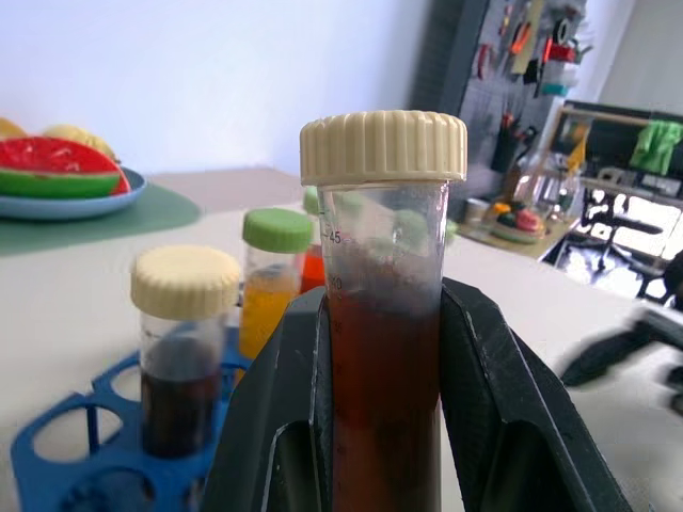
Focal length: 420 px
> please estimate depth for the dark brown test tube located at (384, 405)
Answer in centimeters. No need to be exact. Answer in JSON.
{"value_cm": 8}
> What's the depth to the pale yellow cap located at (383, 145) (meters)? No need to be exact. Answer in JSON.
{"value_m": 0.07}
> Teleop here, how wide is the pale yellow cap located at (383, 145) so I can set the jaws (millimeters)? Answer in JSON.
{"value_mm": 12}
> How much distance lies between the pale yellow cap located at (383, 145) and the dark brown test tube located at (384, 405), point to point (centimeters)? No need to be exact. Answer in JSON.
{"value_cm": 5}
